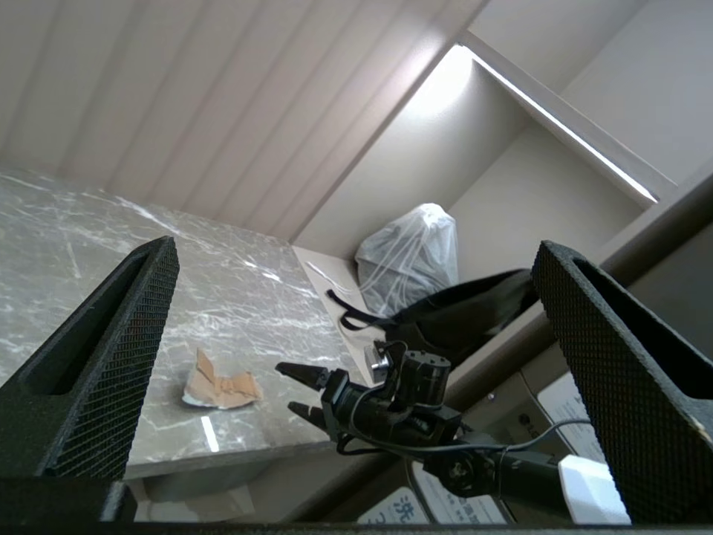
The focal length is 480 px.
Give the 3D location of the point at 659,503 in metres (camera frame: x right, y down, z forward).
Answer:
(0.047, 0.037, 0.078)

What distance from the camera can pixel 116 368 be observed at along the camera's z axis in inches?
3.11

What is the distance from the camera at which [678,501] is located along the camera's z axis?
0.074 metres

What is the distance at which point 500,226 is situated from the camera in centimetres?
121.4

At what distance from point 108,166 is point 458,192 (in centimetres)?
86.5

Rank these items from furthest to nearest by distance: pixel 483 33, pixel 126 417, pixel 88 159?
pixel 483 33 > pixel 88 159 > pixel 126 417

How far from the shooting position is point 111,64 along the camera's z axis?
2.148 feet

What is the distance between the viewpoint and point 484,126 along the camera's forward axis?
1155 mm

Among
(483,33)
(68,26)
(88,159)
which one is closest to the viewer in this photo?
(68,26)

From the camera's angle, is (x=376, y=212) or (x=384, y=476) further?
(x=376, y=212)

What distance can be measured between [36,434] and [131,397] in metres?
0.025

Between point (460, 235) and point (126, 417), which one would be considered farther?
point (460, 235)

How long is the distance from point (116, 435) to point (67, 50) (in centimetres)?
71.4

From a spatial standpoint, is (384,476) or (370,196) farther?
(370,196)

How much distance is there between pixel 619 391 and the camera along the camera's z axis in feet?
0.291

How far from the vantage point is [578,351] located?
103 mm

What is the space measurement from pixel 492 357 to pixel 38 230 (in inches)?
27.43

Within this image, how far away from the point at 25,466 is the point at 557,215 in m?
1.183

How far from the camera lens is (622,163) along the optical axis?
0.710 metres

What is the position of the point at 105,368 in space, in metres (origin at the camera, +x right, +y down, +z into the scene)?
(-0.040, 0.016, 0.074)

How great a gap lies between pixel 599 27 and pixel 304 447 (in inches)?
41.76

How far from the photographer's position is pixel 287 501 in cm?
96.6

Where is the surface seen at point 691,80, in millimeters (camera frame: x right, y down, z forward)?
(646, -362, 984)
